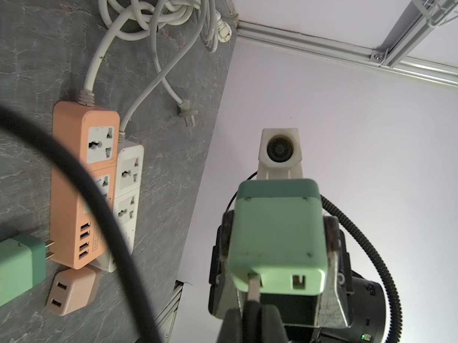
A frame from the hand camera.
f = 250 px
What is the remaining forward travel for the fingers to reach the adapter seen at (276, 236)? 0.5 inches
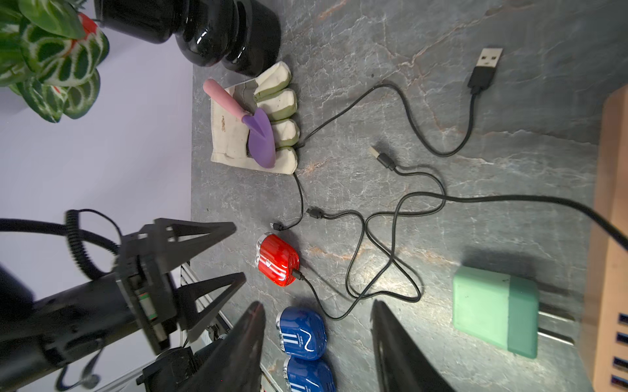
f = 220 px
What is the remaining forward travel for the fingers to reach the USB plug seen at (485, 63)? 4.8 inches
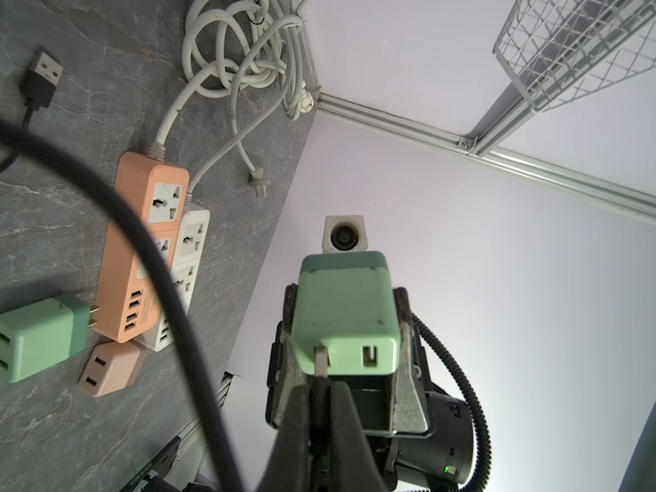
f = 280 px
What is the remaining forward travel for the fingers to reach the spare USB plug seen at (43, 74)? 4.7 inches
